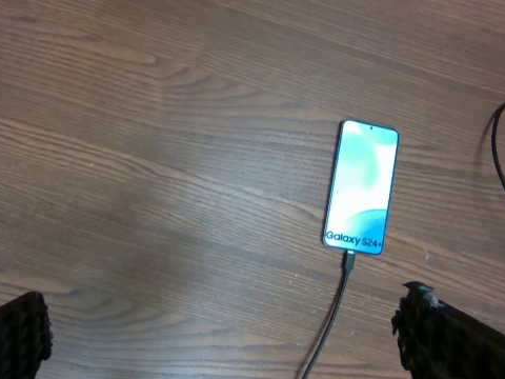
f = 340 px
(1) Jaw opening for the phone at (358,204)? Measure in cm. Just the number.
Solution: 7
